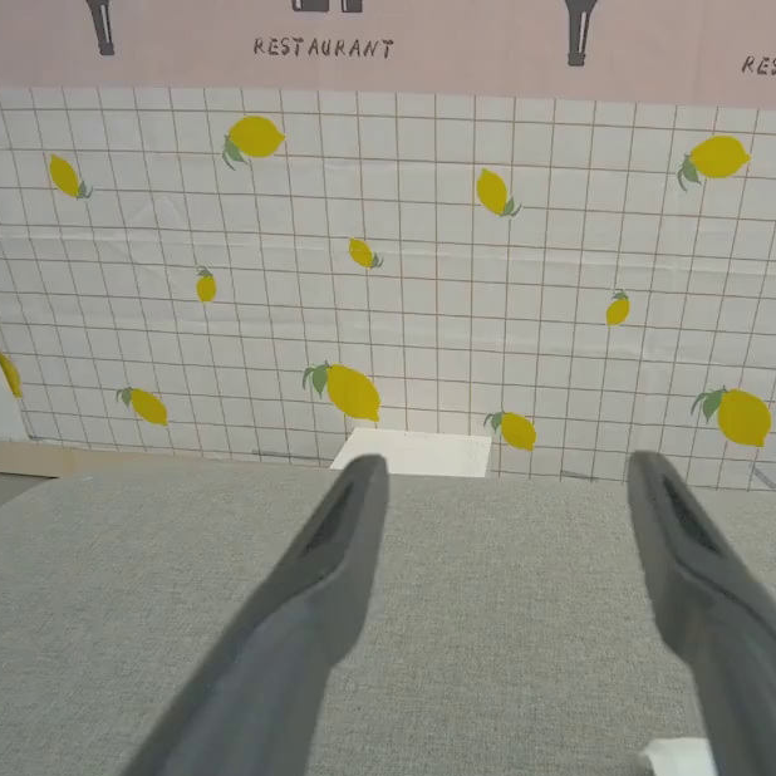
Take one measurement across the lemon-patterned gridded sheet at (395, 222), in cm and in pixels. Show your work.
Real size ~ 47.2 cm
Endpoints: (385, 427), (402, 93)
Size in pixels = sqrt((402 - 385)**2 + (427 - 93)**2) = 334 px
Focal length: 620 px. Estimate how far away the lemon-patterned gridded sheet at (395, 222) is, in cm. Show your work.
Depth = focal length * real size / size in pixels = 620 * 47.2 / 334 = 87.6 cm
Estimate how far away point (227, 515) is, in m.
0.404
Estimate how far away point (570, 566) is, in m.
0.353
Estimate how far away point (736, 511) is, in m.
0.409
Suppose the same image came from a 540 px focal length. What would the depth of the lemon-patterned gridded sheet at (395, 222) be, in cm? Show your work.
Depth = focal length * real size / size in pixels = 540 * 47.2 / 334 = 76.3 cm
